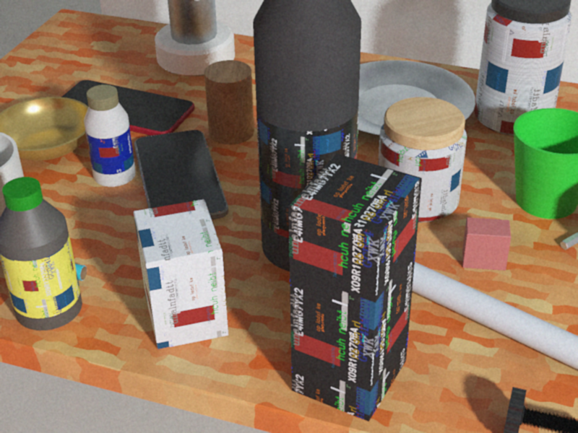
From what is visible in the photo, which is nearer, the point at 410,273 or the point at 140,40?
the point at 410,273

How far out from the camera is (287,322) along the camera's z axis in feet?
2.697

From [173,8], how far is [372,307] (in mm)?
609

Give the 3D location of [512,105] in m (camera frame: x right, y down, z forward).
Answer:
(0.242, -0.120, 1.024)

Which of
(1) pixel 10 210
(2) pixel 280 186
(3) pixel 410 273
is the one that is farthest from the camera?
(2) pixel 280 186

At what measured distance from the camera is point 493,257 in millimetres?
864

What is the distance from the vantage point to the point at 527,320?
784mm

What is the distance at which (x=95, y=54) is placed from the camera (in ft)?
4.004

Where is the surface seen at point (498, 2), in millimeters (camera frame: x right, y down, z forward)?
(217, -222, 980)

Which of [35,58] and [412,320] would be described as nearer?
[412,320]

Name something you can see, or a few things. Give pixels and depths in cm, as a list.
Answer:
- cylinder (230, 102): 101.4 cm
- box (182, 273): 75.5 cm

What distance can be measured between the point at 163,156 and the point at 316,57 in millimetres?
324

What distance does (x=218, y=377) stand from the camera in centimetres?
77.2

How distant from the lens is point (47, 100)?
107.4cm

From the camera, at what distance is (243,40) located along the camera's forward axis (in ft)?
4.091

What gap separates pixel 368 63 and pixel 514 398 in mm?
562

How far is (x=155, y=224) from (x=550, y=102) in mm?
488

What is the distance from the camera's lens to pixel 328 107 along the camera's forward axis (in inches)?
30.22
